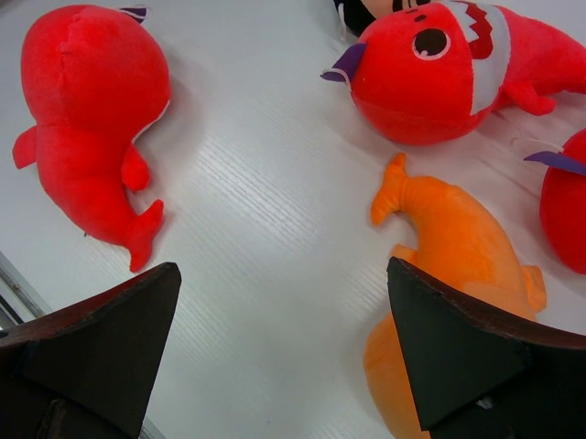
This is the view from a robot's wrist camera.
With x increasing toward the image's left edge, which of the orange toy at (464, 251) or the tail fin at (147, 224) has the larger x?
the tail fin
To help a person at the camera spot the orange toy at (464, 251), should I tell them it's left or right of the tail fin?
right
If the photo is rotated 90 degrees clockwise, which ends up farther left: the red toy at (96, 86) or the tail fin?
the tail fin
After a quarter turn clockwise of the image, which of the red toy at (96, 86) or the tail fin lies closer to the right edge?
the red toy
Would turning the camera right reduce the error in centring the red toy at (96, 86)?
no
